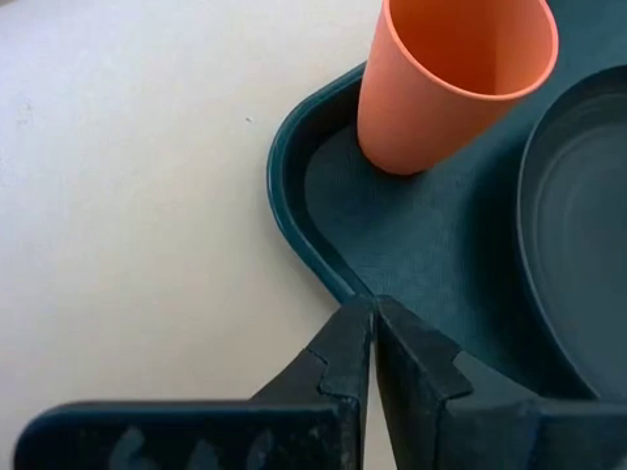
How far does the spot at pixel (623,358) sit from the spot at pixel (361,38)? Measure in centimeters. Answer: Around 28.5 centimeters.
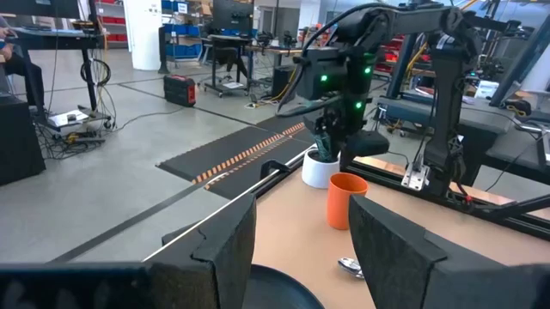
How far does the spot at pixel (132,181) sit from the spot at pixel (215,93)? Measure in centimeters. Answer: Around 302.1 centimeters.
